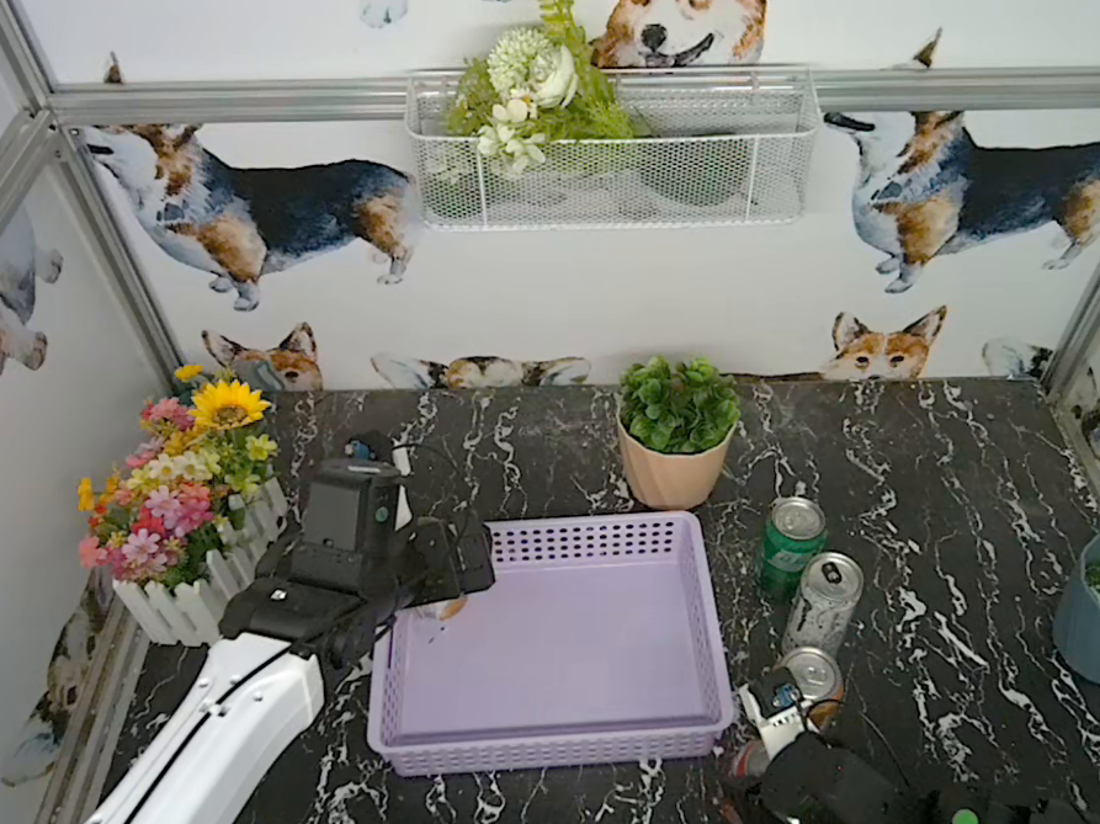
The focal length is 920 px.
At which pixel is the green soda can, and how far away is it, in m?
(795, 531), 0.962 m
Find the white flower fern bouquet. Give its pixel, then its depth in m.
(536, 86), 0.793 m
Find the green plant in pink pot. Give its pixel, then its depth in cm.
(676, 420), 101.9 cm
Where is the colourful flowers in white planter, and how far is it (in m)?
(194, 495), 0.901 m
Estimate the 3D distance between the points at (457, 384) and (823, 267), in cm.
50.9
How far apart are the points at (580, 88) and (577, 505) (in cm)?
49.4
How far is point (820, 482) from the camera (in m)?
1.145
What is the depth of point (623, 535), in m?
1.021
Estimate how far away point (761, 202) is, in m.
0.931
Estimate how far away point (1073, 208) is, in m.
1.086
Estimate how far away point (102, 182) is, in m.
1.018
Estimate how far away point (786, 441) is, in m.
1.187
